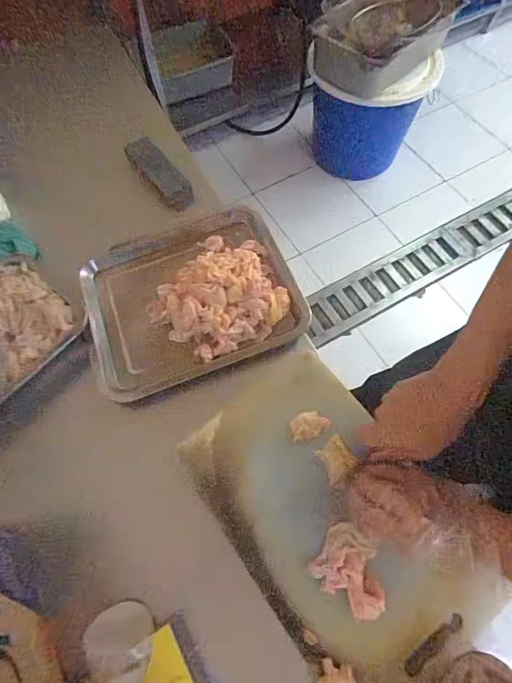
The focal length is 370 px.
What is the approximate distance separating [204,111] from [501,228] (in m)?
1.436

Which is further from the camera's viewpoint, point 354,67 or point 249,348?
point 354,67

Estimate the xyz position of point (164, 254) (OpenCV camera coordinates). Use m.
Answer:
(-0.146, -0.139, 0.595)

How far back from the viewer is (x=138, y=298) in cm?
57.2

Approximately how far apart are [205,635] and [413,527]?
0.834 feet

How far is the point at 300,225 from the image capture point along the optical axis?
183.1 cm

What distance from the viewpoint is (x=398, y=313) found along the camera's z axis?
1.463 m

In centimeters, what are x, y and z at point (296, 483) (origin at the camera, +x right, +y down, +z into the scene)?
(4.8, 17.1, 45.3)

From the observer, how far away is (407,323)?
1453mm

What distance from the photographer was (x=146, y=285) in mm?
581

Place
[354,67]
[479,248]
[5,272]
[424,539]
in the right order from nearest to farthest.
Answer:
[424,539]
[5,272]
[354,67]
[479,248]

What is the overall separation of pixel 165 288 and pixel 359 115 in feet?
5.125

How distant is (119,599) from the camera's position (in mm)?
414

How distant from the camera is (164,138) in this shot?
5.460 ft

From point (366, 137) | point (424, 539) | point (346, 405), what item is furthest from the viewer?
point (366, 137)

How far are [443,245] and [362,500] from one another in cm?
149.0

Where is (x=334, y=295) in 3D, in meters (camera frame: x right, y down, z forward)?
(0.314, -0.182, 1.492)

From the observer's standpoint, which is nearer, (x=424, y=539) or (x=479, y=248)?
(x=424, y=539)

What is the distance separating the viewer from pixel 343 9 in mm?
1337

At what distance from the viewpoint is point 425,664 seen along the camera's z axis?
1.234 feet

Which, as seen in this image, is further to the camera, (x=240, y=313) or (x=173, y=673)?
(x=240, y=313)

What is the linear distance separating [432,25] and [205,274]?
54.99 inches

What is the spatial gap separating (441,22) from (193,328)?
1491 millimetres
